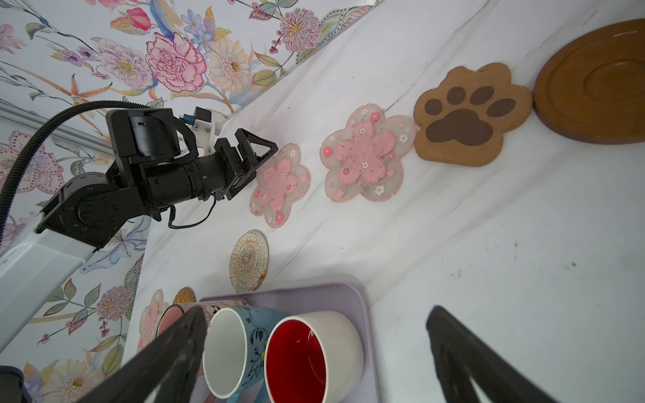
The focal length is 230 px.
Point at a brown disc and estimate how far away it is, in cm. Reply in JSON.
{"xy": [576, 93], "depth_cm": 21.2}
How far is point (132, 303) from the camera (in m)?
0.72
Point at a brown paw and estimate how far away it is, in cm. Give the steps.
Pixel: (475, 106)
Edges: (439, 85), (500, 150)
Size in pixels = √((500 − 439)² + (150 − 85)²) = 89 px
True size ≈ 10.9 cm
Distance from the camera = focal length × true size / size in pixels = 230 × 10.9 / 89 = 28.2 cm
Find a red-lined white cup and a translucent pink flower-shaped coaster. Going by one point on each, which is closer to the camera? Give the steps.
Red-lined white cup: at (314, 356), depth ≈ 28.6 cm
Translucent pink flower-shaped coaster: at (361, 151), depth ≈ 34.5 cm
Comparison: 28.6 < 34.5
Answer: red-lined white cup
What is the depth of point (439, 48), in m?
0.32
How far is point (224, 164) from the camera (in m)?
0.36
